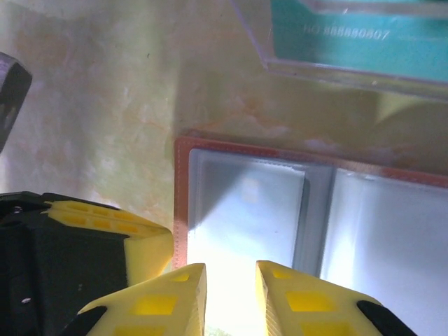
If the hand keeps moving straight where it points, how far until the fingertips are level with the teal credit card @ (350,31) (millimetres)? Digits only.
30
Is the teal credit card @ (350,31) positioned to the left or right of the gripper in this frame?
right
